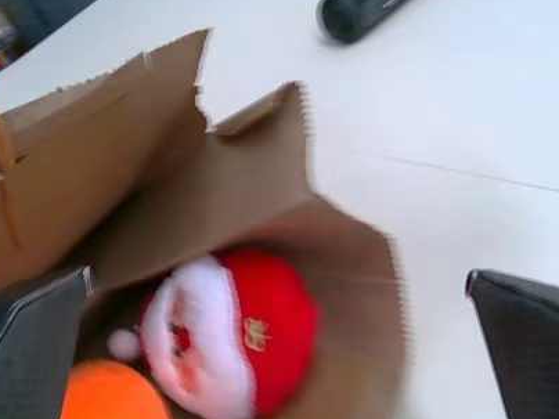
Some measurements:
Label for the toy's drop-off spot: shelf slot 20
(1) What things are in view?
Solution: Cardboard container, red and white Santa toy, round orange object, dark cylindrical object, white table
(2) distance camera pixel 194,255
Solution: About 188 millimeters.
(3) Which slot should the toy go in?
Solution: Slot 20
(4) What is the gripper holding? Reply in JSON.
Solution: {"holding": null}
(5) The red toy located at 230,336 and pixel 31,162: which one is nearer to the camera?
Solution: Pixel 31,162.
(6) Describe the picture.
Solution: An open brown cardboard container on a white table holds a red and white Santa toy and a round orange object, with dark gripper fingers at the sides.
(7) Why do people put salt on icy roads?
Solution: Salt lowers the freezing point of water, which helps the ice melt.
